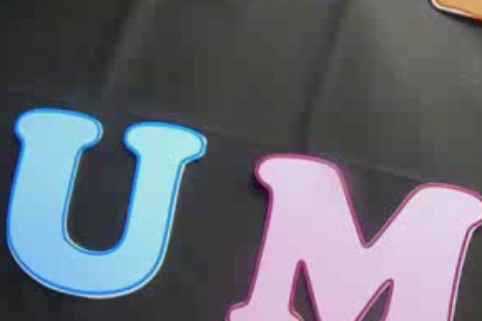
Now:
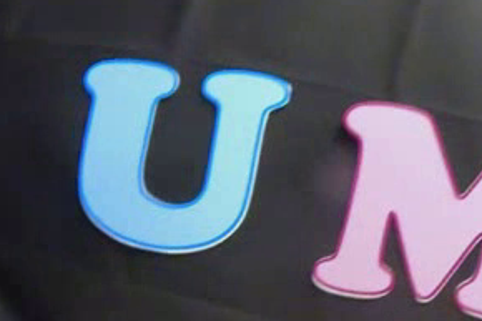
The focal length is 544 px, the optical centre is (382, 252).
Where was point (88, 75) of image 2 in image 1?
[19, 123]
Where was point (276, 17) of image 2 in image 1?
[196, 70]
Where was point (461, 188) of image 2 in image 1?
[367, 237]
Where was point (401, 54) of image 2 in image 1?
[312, 106]
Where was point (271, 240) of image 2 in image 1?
[187, 286]
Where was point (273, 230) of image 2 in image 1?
[188, 277]
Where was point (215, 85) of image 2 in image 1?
[136, 136]
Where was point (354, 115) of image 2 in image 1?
[266, 167]
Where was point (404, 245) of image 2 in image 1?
[313, 292]
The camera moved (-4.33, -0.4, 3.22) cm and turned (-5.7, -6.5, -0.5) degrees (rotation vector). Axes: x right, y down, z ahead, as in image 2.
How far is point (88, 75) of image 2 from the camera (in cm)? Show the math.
Same point in image 1: (19, 123)
Lens distortion: too large to triangulate
Estimated depth ≈ 73.0 cm
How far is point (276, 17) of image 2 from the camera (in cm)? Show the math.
Same point in image 1: (196, 70)
Lens distortion: too large to triangulate
Estimated depth ≈ 72.8 cm
